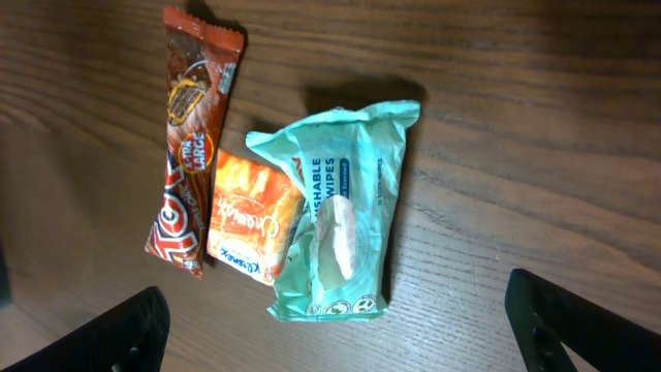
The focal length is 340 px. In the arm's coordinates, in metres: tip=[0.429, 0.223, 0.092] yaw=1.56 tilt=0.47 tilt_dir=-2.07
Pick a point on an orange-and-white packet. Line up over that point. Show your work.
Orange-and-white packet: at (258, 197)
Going straight down, the gripper lands at: (390, 227)
Gap right in the picture ≈ -0.074 m
Gap up in the picture ≈ 0.007 m
Picture right, in the arm's axes = (cos(yaw), sin(yaw)) = (cos(1.56), sin(1.56)) = (0.011, 1.000)
Picture up, in the arm's axes = (-sin(yaw), cos(yaw)) = (-1.000, 0.011)
Move = gap right * picture right + gap up * picture up = -0.074 * (0.011, 1.000) + 0.007 * (-1.000, 0.011) = (-0.008, -0.074) m
New position = tip + move = (0.429, 0.223) + (-0.008, -0.074) = (0.421, 0.149) m
Distance to move = sqrt((-0.008)^2 + (-0.074)^2) = 0.074 m
Lined up to begin with (within 0.02 m)? 0.074 >= 0.02, so no
